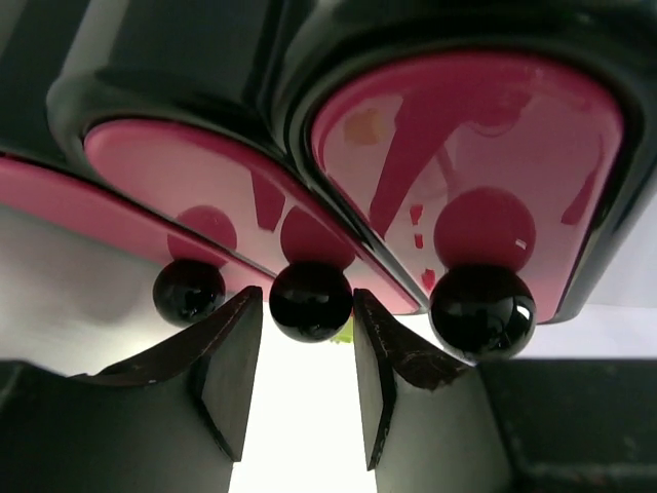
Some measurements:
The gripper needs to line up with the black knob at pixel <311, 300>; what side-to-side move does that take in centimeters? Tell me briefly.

0.2 cm to the right.

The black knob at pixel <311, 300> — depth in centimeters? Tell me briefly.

It's 13.7 cm away.

